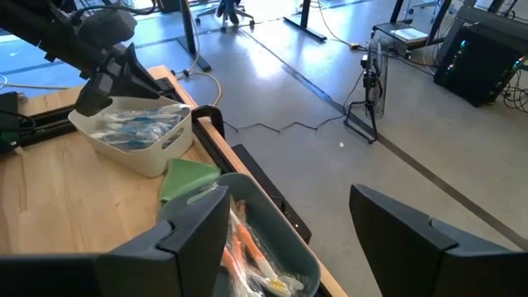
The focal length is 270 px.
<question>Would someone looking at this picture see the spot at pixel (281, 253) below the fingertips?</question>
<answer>Yes.</answer>
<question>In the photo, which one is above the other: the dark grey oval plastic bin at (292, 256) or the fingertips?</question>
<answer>The fingertips appear above the dark grey oval plastic bin at (292, 256) in the photo.</answer>
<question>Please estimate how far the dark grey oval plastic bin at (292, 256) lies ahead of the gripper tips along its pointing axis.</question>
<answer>Something like 18.2 centimetres.</answer>
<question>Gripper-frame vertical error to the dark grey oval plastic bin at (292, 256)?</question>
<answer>Move the gripper 19.9 centimetres down.</answer>
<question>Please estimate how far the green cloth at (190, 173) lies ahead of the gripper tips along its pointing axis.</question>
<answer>Something like 34.5 centimetres.</answer>
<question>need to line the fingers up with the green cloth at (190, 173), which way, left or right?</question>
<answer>Left for the green cloth at (190, 173).</answer>
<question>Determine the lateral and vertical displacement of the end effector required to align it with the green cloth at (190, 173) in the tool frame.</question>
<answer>It's 15.4 centimetres left and 15.7 centimetres down.</answer>
